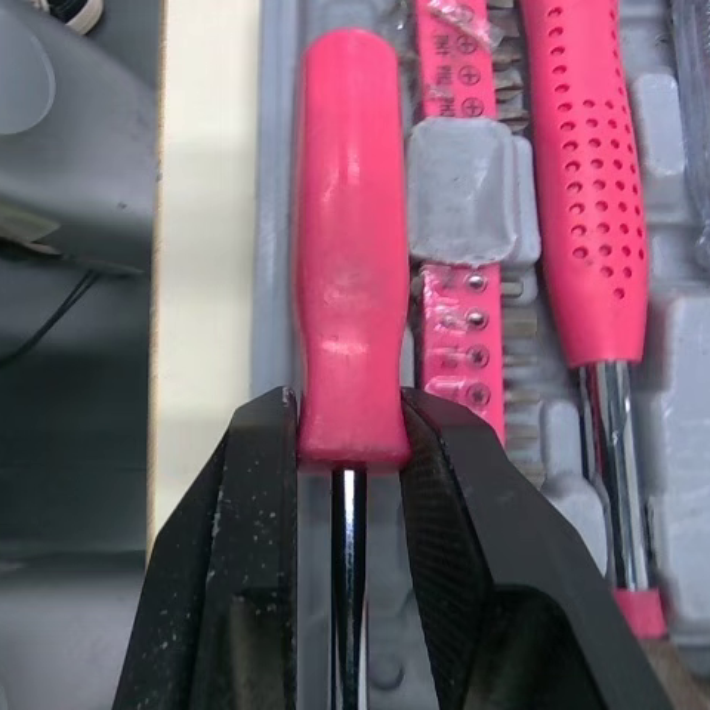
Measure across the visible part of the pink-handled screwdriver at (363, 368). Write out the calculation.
Actual span ≈ 1.5 cm
Endpoints: (307, 370), (398, 368)
Apparent span = √((398 − 307)² + (370 − 368)²) = 91 px
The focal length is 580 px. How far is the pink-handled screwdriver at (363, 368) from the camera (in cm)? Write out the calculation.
Distance = focal length × actual span ÷ apparent span = 580 × 1.5 ÷ 91 = 9.6 cm
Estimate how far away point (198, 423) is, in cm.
13.2
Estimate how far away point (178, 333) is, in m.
0.14
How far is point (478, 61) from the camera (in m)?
0.12
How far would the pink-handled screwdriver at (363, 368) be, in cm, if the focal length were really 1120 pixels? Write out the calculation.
Distance = focal length × actual span ÷ apparent span = 1120 × 1.5 ÷ 91 = 18.5 cm
